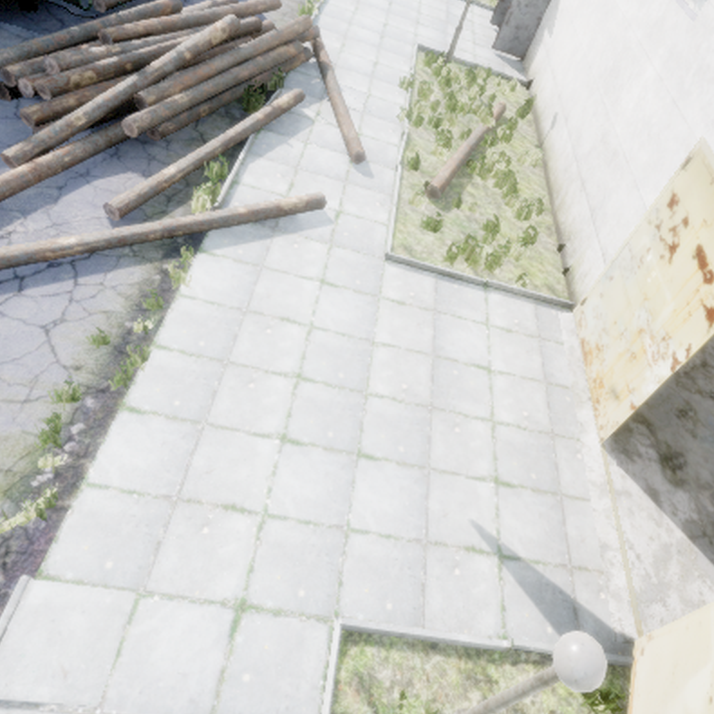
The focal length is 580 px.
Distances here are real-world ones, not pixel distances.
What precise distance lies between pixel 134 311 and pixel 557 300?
7302 millimetres

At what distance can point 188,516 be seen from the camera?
280 inches

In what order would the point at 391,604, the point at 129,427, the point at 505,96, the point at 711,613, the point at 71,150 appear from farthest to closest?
the point at 505,96 > the point at 71,150 > the point at 129,427 > the point at 391,604 > the point at 711,613

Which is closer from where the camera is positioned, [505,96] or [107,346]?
[107,346]

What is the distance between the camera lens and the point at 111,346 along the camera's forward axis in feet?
26.9

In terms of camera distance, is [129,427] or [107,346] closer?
[129,427]

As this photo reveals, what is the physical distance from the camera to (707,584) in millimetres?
7830

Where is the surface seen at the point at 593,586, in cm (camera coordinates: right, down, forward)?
(312, 295, 759)

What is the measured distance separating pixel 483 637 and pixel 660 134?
801 cm

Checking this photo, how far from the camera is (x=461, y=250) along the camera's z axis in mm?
10951

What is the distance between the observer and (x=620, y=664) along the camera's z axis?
6997 millimetres

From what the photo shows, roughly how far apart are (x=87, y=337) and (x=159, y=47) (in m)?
6.65

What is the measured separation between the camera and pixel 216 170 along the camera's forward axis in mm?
10522

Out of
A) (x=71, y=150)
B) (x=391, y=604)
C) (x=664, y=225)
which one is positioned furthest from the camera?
(x=71, y=150)

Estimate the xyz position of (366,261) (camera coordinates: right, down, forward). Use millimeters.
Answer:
(209, -1765, 10334)

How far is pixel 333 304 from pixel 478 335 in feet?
8.33

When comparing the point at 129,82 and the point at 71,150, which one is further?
the point at 129,82

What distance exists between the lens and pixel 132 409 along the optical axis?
304 inches

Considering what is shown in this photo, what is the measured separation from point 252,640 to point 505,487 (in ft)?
12.2

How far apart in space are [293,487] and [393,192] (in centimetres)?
676

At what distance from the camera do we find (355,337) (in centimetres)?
921

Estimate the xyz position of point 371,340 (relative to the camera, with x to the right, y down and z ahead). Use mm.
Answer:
(280, -303, 9249)

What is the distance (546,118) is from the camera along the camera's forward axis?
14.6m
